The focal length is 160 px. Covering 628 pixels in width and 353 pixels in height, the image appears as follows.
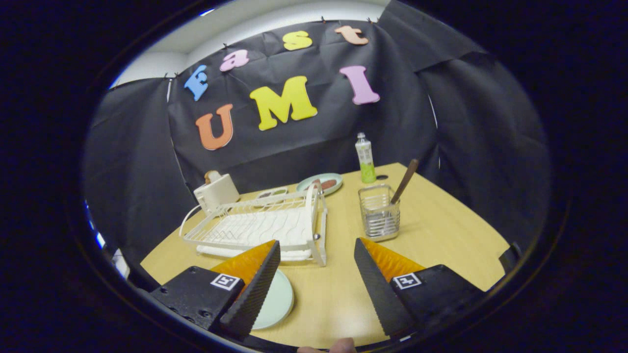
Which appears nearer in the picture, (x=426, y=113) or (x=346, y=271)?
(x=346, y=271)

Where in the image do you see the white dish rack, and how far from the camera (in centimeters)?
(255,225), 45.4 centimeters

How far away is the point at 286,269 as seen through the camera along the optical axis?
0.838 feet

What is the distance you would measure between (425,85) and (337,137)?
0.697 metres

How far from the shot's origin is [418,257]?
197 mm

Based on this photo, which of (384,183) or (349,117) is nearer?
(384,183)

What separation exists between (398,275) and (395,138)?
89.8cm

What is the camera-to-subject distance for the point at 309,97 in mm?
767

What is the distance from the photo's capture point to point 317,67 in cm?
69.5

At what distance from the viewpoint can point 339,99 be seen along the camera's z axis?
75.4cm

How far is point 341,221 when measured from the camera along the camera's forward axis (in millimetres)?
386

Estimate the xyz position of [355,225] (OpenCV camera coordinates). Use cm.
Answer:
(8.8, 12.3, 35.4)

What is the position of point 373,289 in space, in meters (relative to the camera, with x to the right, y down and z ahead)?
(0.037, 0.086, 0.077)

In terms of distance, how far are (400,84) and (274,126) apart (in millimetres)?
803

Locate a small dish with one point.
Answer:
[272, 193]

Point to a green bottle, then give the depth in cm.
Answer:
(365,159), 57.1 cm

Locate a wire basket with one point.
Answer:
(379, 213)

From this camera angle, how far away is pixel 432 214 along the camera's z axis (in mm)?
291

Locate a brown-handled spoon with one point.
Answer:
(405, 180)

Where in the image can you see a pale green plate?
(277, 301)

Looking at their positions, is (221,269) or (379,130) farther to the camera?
(379,130)

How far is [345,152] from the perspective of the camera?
0.858 metres

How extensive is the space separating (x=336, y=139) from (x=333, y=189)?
0.388 meters
